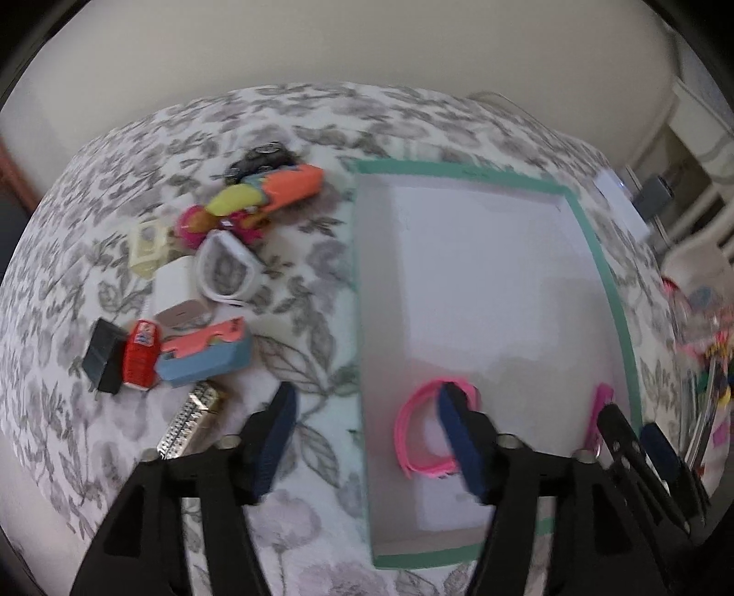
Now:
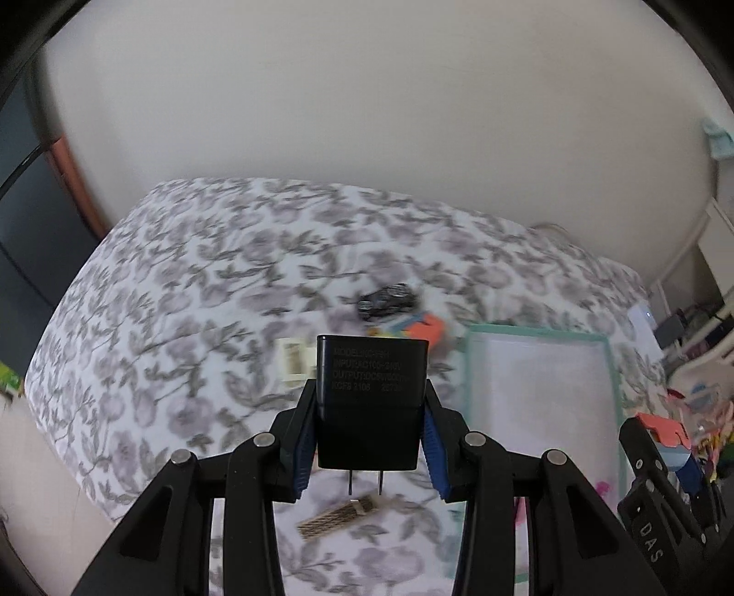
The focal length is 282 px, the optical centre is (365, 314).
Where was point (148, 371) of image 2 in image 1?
[48, 310]
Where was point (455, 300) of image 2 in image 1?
[350, 154]
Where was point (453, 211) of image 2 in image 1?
[359, 86]
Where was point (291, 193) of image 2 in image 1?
[190, 109]
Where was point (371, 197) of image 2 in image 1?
[267, 91]
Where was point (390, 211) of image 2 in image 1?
[284, 96]
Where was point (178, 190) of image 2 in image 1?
[94, 146]
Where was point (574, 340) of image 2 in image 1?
[523, 190]
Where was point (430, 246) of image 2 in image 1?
[323, 113]
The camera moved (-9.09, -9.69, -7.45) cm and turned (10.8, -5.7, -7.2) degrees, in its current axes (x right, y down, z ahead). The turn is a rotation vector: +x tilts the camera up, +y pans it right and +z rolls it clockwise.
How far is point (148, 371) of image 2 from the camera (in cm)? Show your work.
Match in image 1: (48, 310)
Lens distortion: too large to triangulate
Depth ≈ 30.1 cm
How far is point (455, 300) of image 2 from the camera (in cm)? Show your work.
Match in image 1: (350, 154)
Lens distortion: too large to triangulate
Depth ≈ 36.0 cm
